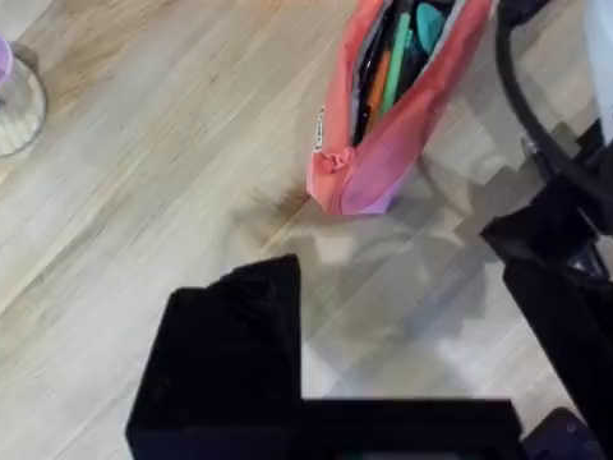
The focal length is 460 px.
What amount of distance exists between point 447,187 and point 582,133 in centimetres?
12.7

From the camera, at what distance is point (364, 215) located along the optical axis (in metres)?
0.433

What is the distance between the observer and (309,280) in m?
0.433

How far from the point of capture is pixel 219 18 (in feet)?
1.463

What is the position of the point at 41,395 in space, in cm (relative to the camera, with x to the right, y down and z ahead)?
(-25.7, 16.0, 44.5)

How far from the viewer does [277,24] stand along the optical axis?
1.451ft

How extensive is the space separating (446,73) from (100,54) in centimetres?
32.7

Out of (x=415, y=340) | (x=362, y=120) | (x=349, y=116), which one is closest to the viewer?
(x=349, y=116)

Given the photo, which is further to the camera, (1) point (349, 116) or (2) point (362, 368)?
(2) point (362, 368)

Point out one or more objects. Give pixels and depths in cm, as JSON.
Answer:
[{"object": "pink-red bag", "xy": [385, 141], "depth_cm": 34.8}, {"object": "wooden table", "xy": [123, 192], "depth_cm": 44.6}, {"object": "green pen", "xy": [400, 58], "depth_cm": 39.3}]

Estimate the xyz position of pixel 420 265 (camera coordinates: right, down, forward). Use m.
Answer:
(0.105, 0.032, 0.429)

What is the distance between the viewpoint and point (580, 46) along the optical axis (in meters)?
0.426

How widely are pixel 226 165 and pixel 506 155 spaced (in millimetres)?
258

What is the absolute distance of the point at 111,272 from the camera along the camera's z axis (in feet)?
1.458

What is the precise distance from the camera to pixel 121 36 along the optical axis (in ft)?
1.479

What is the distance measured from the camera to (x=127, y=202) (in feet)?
1.462

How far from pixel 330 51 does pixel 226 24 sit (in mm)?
103

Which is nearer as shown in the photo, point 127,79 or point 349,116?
point 349,116
